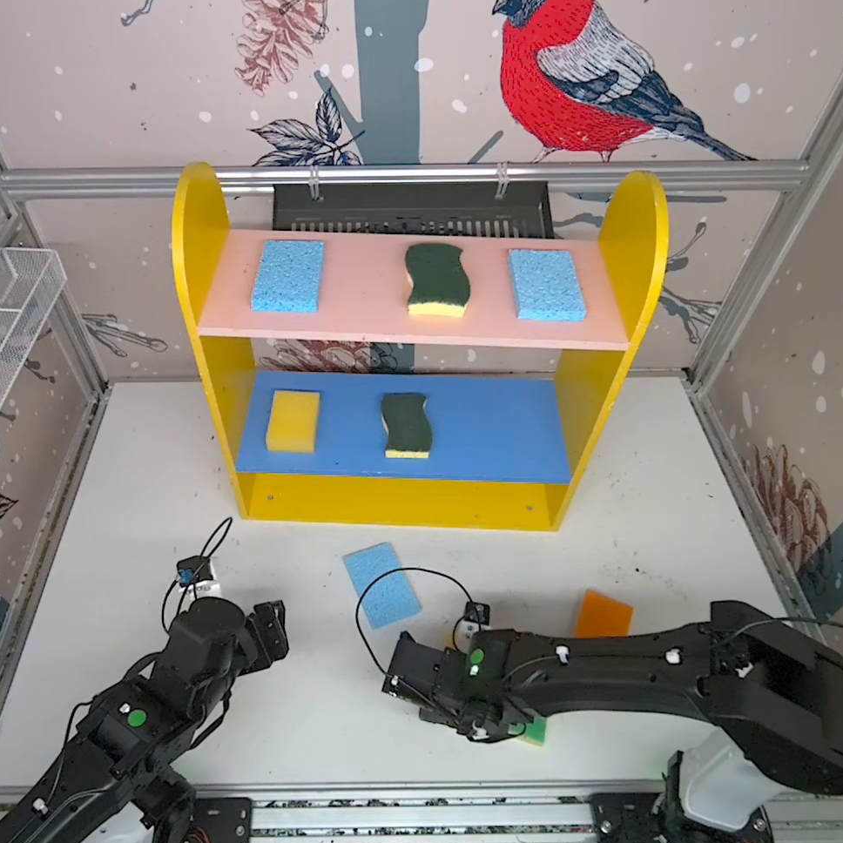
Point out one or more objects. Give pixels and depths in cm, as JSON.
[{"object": "aluminium base rail", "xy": [821, 832], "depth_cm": 75.7}, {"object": "yellow shelf unit", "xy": [360, 376], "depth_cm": 126.0}, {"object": "black perforated metal tray", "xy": [339, 206], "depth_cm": 95.8}]
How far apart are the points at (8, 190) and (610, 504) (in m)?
1.064
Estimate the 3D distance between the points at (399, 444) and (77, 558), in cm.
54.1
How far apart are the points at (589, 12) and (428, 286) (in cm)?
43.6
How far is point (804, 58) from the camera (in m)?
0.846
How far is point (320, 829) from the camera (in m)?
0.759
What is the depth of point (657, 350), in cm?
121.1
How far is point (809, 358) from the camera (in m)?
0.955
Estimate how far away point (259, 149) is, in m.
0.943
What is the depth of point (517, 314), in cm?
73.1
